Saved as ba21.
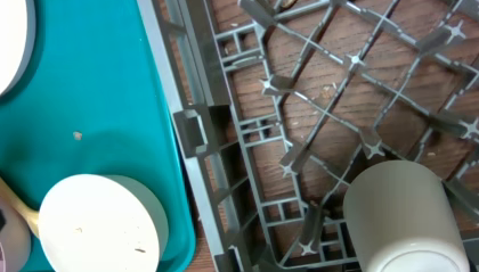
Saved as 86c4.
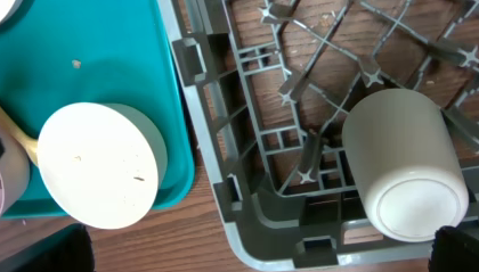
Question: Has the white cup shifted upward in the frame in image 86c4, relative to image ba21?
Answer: yes

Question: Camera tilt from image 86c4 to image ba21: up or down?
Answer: up

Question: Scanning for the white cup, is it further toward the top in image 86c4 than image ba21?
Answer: yes

